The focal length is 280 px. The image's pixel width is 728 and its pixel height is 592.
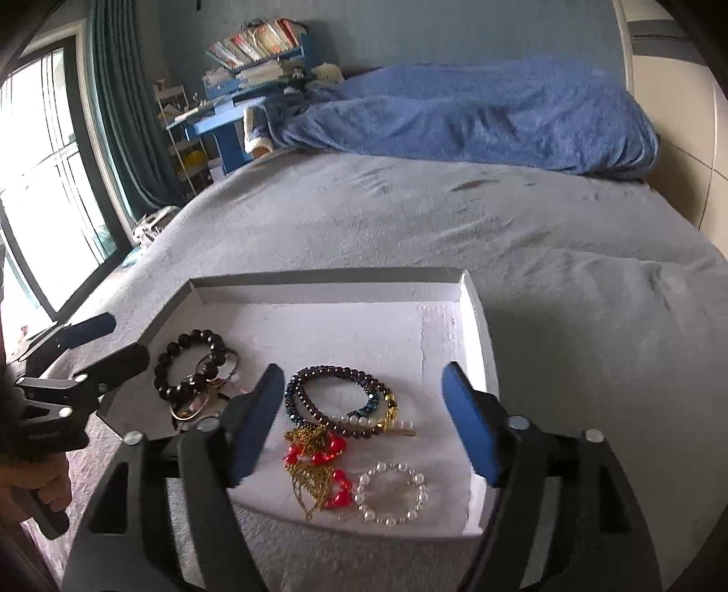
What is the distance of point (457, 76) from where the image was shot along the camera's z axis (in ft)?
2.278

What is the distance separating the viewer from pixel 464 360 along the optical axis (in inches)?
7.35

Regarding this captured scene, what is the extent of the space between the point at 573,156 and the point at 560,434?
73.8 cm

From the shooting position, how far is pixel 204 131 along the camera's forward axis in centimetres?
121.8

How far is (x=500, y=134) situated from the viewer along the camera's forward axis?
0.602 m

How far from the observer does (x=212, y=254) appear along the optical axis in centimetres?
39.0

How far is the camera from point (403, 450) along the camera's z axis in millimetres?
147

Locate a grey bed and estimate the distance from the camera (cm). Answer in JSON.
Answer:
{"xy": [500, 218], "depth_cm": 35.2}

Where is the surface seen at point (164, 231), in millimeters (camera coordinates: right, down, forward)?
(-440, -151, 504)

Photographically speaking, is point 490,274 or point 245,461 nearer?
point 245,461

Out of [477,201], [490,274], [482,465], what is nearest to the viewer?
[482,465]

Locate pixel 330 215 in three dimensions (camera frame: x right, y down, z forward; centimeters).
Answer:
(-4.7, -13.0, 42.3)

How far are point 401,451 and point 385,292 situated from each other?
5.18 inches

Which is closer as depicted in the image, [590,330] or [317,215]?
[590,330]

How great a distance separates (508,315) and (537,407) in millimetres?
90

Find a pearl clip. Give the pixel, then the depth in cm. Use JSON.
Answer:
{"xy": [364, 421], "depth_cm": 16.1}

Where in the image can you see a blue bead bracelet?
(291, 396)

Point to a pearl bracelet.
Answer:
(391,493)

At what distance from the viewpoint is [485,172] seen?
1.749 ft

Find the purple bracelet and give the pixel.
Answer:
(336, 401)

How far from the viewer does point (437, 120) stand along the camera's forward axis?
0.659 metres

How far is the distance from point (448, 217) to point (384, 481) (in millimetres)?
336

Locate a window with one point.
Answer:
[41, 159]
